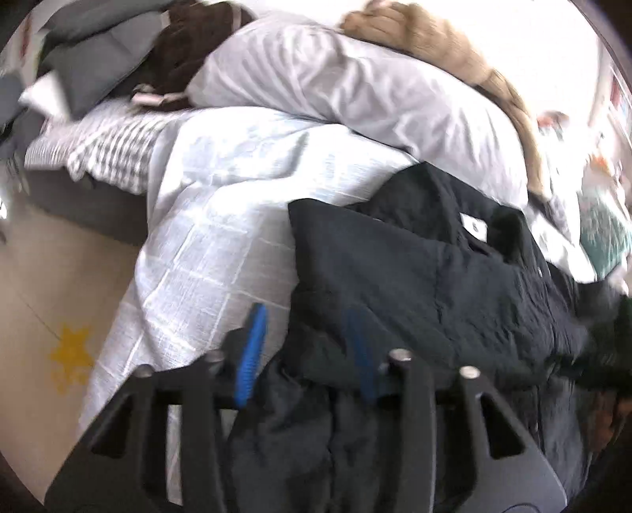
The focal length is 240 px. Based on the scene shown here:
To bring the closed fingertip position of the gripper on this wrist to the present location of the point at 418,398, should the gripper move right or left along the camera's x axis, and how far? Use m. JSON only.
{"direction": "right", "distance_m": 0.033}

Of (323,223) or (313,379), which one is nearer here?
(313,379)

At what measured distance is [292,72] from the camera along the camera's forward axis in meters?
0.38

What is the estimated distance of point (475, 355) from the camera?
0.16 meters

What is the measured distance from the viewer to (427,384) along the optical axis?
0.06 metres

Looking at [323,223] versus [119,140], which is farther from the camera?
[119,140]

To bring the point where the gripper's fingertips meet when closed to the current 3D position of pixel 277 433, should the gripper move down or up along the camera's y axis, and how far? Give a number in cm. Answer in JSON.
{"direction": "down", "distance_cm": 8.3}

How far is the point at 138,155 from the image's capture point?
33.9 centimetres

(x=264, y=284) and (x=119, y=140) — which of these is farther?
(x=119, y=140)

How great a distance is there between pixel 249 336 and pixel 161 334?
12.5 centimetres

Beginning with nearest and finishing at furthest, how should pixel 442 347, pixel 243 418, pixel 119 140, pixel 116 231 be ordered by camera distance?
pixel 243 418
pixel 442 347
pixel 119 140
pixel 116 231

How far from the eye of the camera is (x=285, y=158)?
1.131 feet

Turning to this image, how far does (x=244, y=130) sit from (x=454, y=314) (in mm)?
403

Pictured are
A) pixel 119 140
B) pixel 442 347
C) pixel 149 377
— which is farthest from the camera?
pixel 119 140

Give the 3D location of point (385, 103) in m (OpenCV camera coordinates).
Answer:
(0.144, -0.274, 0.372)

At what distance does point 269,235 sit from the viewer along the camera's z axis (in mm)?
255

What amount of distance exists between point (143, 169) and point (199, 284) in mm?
291

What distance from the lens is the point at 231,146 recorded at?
348 millimetres

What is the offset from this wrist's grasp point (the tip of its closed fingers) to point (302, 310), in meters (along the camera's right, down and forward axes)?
(-0.003, 0.008, 0.046)

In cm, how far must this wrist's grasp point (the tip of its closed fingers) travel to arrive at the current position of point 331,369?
5.1

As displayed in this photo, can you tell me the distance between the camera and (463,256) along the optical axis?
0.774 ft

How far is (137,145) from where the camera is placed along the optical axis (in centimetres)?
34.2

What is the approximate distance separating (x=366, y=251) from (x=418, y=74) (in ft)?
1.31

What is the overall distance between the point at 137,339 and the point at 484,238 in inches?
18.37

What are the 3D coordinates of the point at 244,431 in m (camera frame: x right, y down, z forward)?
(-0.041, 0.117, 0.123)

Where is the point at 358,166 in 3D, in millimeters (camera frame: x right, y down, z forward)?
(81, -135, 361)

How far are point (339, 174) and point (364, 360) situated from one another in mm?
307
